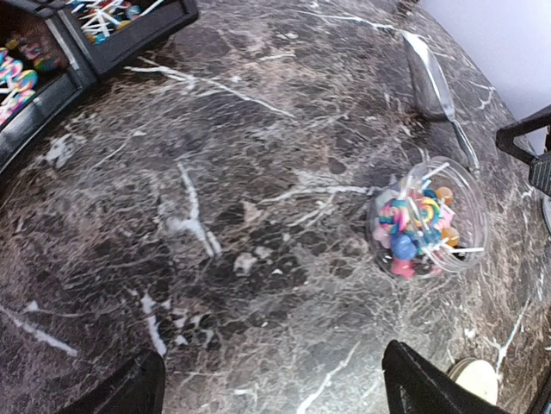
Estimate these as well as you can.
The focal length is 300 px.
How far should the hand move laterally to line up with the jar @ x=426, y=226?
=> 0.106 m to the right.
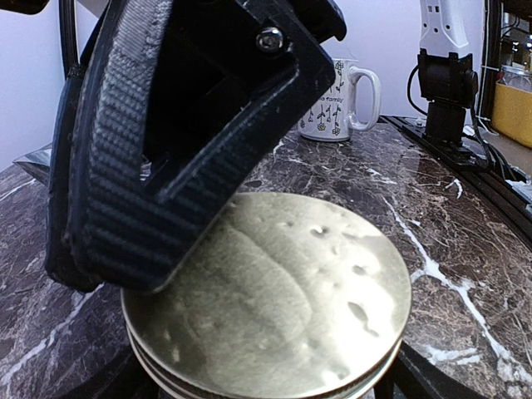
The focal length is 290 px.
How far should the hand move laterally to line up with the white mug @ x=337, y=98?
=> 0.101 m to the right.
